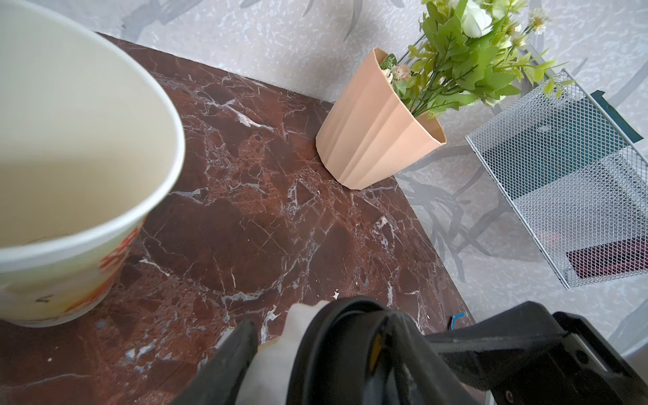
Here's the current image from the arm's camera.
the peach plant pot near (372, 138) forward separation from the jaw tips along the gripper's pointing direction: 12.2 in
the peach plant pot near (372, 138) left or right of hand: Right
